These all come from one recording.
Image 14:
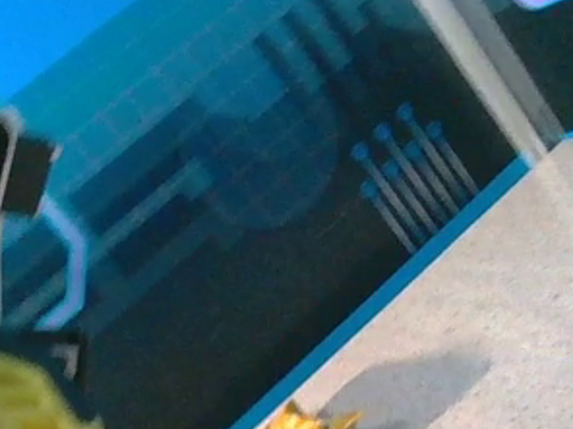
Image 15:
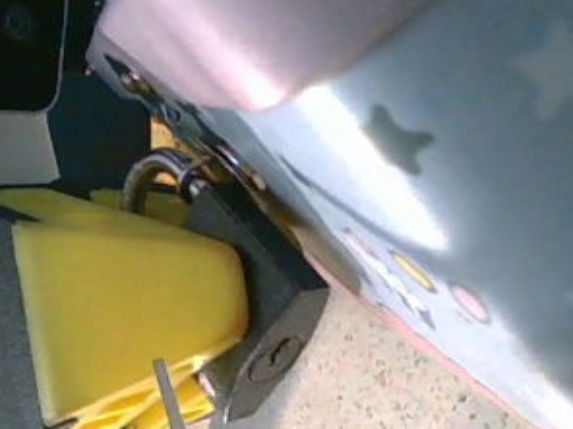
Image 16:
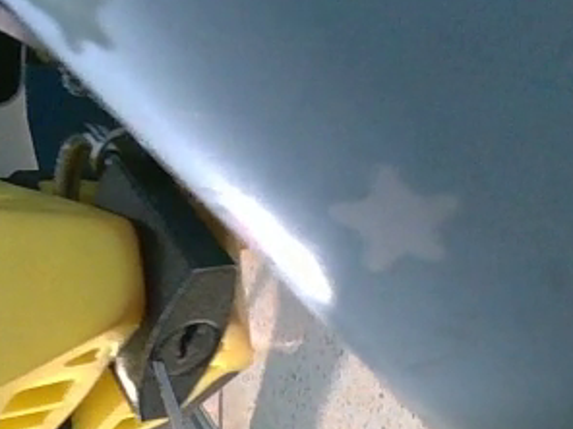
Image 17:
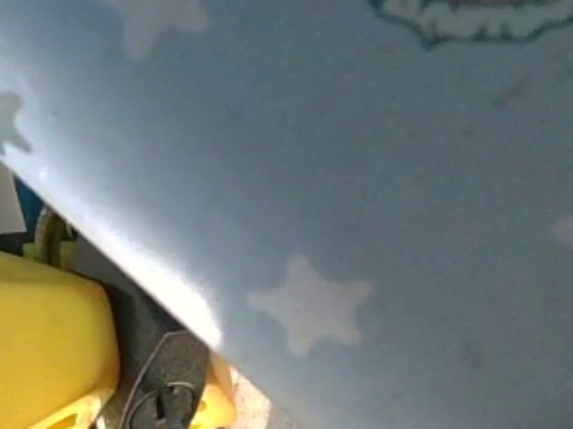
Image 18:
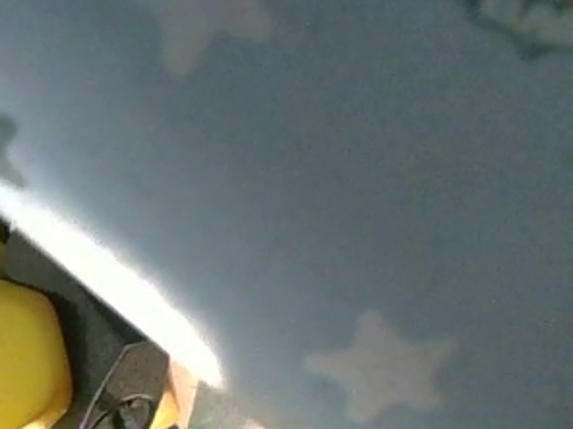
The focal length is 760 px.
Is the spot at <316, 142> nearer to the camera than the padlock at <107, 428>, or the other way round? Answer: spot at <316, 142>
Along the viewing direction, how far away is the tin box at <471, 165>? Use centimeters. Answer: 4.1
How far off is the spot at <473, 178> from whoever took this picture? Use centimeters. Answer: 4.2
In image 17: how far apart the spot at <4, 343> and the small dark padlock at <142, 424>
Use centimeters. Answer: 2.7
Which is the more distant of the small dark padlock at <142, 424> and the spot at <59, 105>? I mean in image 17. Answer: small dark padlock at <142, 424>
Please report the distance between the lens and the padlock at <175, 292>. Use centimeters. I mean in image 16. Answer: 10.5
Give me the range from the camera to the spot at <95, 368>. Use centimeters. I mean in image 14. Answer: 76.9
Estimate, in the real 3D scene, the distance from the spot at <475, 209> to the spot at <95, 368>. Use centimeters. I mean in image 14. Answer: 47.5
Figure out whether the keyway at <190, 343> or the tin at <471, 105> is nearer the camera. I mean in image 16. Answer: tin
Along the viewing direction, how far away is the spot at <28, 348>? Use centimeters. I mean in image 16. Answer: 10.4
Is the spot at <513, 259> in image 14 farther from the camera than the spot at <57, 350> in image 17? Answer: Yes
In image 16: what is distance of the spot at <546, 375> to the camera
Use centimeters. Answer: 4.7
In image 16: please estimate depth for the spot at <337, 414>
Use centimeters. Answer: 36.8
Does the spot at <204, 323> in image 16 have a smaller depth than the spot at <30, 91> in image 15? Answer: Yes
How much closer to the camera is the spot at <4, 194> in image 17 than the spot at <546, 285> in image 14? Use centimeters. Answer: 45.0
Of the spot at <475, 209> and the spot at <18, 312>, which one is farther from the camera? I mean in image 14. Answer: spot at <475, 209>
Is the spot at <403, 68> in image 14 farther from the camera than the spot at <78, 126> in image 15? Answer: Yes
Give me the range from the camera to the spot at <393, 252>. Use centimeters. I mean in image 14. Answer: 90.0
